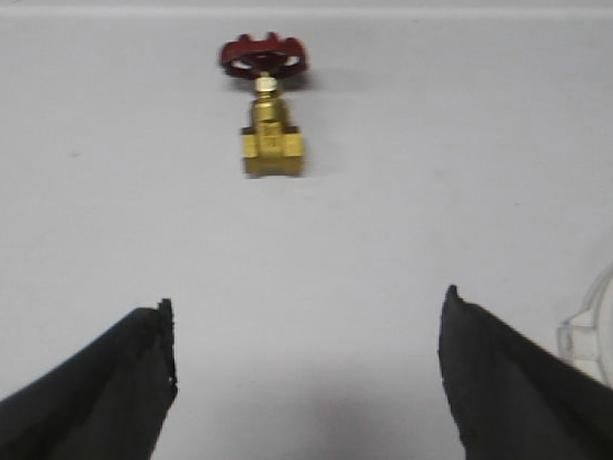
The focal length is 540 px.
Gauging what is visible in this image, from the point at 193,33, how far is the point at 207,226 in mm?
132

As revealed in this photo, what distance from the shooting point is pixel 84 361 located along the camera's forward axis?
8.9 centimetres

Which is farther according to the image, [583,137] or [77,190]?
[583,137]

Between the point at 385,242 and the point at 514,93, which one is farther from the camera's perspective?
the point at 514,93

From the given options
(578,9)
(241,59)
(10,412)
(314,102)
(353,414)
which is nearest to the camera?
(10,412)

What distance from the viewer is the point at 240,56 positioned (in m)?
0.299

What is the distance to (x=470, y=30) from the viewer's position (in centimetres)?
35.8

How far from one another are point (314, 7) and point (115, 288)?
21.9 cm

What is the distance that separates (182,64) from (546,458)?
31.4cm

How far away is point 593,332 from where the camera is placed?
0.926 feet

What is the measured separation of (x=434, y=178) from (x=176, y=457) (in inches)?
8.15

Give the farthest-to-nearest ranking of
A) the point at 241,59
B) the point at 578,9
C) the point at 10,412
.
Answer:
the point at 578,9, the point at 241,59, the point at 10,412

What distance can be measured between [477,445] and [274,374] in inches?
7.48

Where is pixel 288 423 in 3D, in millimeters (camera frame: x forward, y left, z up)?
(275, 9, -97)

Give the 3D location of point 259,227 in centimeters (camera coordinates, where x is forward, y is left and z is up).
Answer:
(30.7, 2.7, 0.1)

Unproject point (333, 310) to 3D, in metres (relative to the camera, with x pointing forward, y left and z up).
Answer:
(0.294, -0.015, -0.044)

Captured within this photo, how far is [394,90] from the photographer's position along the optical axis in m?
0.340

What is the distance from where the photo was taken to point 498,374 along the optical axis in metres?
0.094

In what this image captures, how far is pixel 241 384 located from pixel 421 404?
93 millimetres

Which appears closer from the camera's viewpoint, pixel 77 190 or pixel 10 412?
pixel 10 412

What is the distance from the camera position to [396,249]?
30.7 cm

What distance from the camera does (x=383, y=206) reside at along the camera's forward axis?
0.315 m

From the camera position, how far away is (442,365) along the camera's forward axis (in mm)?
122
